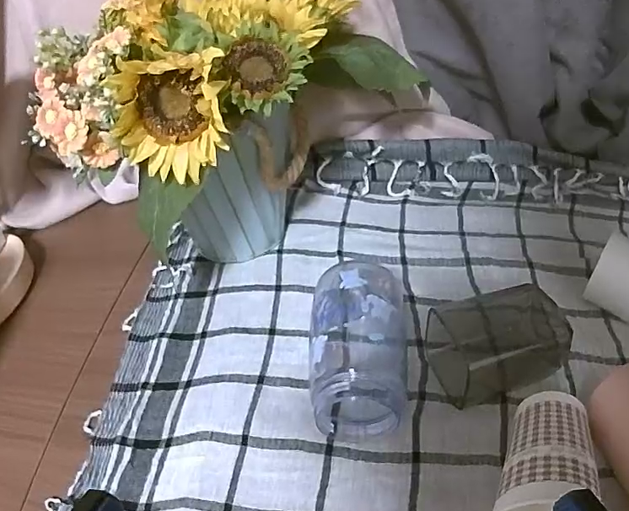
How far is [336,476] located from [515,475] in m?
0.120

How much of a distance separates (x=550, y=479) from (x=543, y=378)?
0.442 feet

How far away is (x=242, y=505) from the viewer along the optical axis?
1.001 ft

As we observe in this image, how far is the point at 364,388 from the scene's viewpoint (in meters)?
0.309

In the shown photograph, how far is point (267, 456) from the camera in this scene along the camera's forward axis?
0.332 metres

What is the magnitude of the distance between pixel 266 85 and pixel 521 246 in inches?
11.56

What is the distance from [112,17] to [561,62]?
423 mm

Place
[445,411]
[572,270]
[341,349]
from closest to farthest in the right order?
[341,349]
[445,411]
[572,270]

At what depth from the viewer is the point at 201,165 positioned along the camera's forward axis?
34.8cm

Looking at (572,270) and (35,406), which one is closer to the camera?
(35,406)

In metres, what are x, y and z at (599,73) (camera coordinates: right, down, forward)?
(0.292, -0.205, 0.466)

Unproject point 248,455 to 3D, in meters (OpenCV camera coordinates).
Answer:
(-0.047, 0.136, 0.335)

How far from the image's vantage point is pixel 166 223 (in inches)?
14.22

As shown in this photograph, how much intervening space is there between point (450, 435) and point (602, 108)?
15.68 inches

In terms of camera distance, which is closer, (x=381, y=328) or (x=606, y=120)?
(x=381, y=328)

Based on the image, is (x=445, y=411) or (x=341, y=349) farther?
(x=445, y=411)

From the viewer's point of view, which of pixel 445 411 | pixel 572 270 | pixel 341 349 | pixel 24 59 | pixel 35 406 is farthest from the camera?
pixel 24 59

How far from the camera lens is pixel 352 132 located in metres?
0.577

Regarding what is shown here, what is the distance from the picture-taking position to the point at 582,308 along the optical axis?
16.15 inches

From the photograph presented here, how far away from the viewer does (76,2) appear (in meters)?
0.442

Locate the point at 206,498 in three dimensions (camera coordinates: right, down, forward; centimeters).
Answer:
(-7.4, 15.9, 31.1)

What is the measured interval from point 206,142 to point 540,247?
1.085 feet

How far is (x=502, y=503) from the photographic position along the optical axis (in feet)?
0.783
